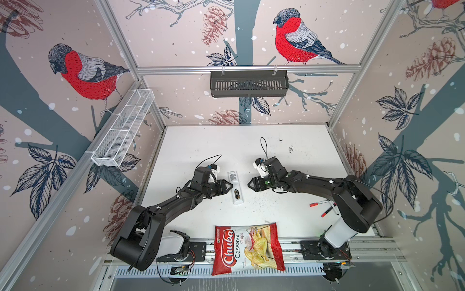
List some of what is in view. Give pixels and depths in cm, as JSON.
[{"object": "red Chuba cassava chips bag", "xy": [239, 248], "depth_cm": 71.3}, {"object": "white mesh wire basket", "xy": [111, 151], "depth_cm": 72.0}, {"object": "black hanging wire basket", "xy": [223, 85], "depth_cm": 97.0}]
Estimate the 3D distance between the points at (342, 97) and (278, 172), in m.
0.738
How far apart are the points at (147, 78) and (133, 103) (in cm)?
20.4
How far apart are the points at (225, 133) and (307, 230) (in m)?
0.738
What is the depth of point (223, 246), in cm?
72.5
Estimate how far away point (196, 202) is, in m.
0.657
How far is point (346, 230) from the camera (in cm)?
53.6
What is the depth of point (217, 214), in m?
0.855
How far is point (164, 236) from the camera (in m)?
0.555
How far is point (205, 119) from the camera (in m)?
1.272
